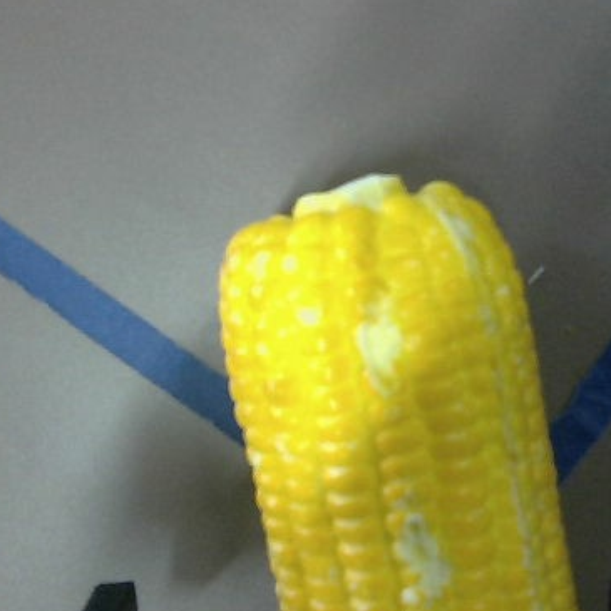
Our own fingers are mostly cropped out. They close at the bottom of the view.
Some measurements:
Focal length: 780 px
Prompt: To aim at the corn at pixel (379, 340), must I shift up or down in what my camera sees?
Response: up

